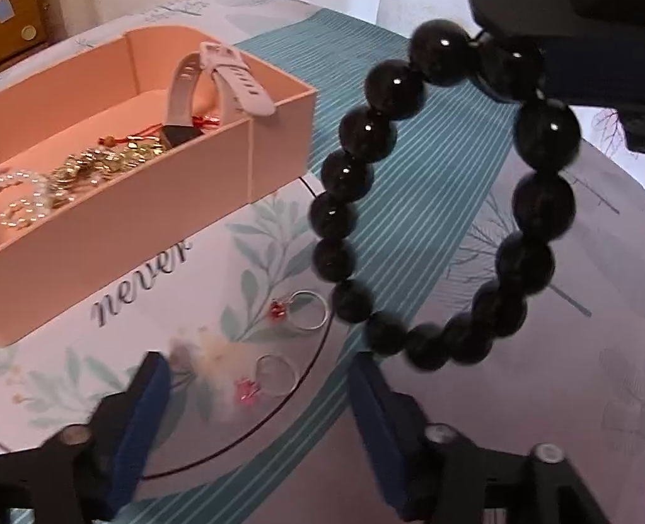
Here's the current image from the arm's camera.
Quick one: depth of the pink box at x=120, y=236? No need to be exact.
About 12 centimetres
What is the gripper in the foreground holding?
Nothing
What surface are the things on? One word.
Table
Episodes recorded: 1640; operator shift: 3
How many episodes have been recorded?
1640 episodes
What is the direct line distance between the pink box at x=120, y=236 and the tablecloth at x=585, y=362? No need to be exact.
About 21 centimetres
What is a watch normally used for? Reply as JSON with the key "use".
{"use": "telling the time"}
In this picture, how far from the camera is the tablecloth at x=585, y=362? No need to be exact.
About 15 centimetres
